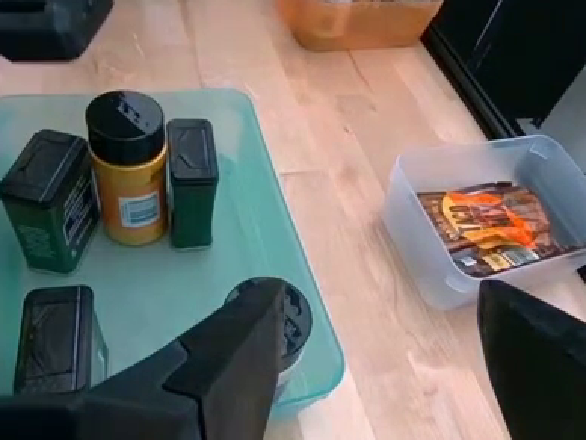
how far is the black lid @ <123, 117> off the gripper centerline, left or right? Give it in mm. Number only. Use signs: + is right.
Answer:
-138
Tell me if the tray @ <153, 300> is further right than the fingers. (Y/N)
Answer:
N.
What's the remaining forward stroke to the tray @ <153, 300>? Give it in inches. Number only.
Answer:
8.0
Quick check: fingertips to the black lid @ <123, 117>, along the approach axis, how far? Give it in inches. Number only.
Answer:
7.7
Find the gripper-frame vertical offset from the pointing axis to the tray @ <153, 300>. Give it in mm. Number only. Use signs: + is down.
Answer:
123
